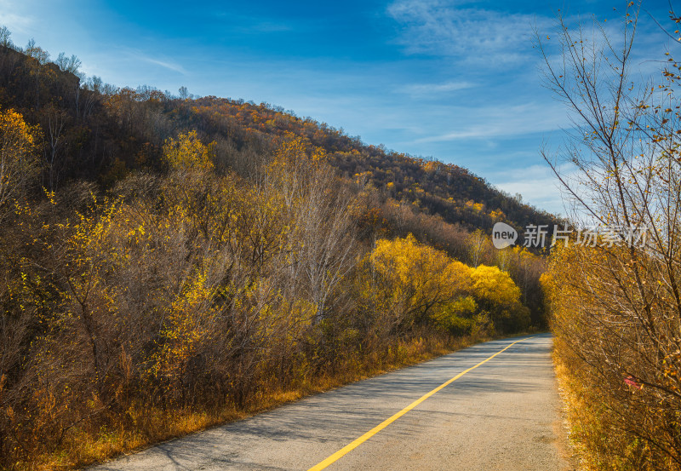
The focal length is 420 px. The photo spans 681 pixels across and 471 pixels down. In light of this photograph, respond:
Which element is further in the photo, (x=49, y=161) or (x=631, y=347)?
(x=49, y=161)

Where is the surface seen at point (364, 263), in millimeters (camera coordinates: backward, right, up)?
(-25828, 1475, -1708)

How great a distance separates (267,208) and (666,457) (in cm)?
962

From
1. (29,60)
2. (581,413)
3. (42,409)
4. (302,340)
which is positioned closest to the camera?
(42,409)

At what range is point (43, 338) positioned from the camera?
346 inches

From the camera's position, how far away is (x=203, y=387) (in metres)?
8.19

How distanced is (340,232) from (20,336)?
34.2 feet

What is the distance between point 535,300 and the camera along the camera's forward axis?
67938 millimetres

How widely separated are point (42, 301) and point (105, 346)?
4650 mm

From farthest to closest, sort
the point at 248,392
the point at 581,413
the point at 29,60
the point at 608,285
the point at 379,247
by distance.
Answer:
1. the point at 29,60
2. the point at 379,247
3. the point at 248,392
4. the point at 581,413
5. the point at 608,285

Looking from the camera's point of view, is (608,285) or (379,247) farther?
(379,247)

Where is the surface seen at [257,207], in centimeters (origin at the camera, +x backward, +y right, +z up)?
(-1150, -225, 76)

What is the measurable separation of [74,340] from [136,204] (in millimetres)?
9186

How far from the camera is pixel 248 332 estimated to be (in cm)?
954

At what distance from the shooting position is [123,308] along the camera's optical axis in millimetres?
8102

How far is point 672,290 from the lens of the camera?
3508 millimetres

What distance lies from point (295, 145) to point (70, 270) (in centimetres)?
1275

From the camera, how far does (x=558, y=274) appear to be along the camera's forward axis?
14.8 metres

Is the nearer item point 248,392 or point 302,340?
point 248,392

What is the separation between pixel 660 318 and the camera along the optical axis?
12.8 ft

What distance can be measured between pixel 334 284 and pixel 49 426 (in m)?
11.0

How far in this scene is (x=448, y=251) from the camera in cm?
6256

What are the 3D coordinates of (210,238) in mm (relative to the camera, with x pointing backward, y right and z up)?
(-9953, -3042, -80)
